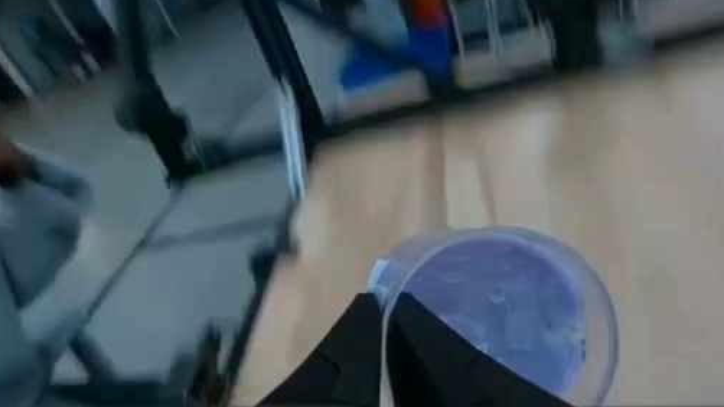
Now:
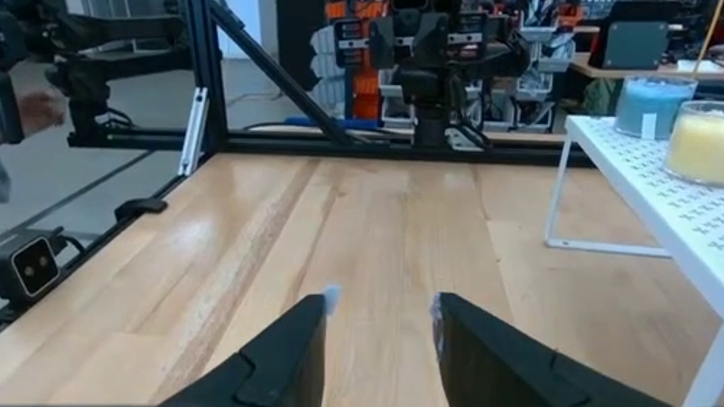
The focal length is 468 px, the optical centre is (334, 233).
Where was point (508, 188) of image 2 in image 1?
[720, 84]
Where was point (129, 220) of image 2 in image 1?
[268, 278]
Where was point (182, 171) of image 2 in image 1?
[296, 194]
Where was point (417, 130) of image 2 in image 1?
[558, 40]
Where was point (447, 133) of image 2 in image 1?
[599, 31]
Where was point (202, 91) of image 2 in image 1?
[284, 91]
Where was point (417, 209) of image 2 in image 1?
[607, 160]
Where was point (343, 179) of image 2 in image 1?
[484, 141]
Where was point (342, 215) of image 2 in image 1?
[513, 199]
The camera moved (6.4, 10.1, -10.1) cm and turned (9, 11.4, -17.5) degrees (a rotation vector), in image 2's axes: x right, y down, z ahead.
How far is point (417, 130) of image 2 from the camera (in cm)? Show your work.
In image 1: (558, 40)
Lens distortion: small
Without the rotation = (558, 40) rotated by (-9, -11.4, 17.5) degrees = (478, 185)
Parallax in x = 478 − 417 = 61 px
Pixels from centre = 478 − 334 = 144 px
Depth = (focal length × move right − pixels from centre × move ahead) ÷ parallax = (468 × 6.4 − 144 × (-10.1)) ÷ 61 = (2995.2 − (-1454.4)) ÷ 61 = 4449.6 ÷ 61 = 72.9 cm
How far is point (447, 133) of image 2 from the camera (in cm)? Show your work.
In image 1: (599, 31)
Lens distortion: small
Without the rotation = (599, 31) rotated by (-9, -11.4, 17.5) degrees = (511, 189)
Parallax in x = 511 − 447 = 64 px
Pixels from centre = 511 − 334 = 177 px
Depth = (focal length × move right − pixels from centre × move ahead) ÷ parallax = (468 × 6.4 − 177 × (-10.1)) ÷ 64 = (2995.2 − (-1787.7)) ÷ 64 = 4782.9 ÷ 64 = 74.7 cm
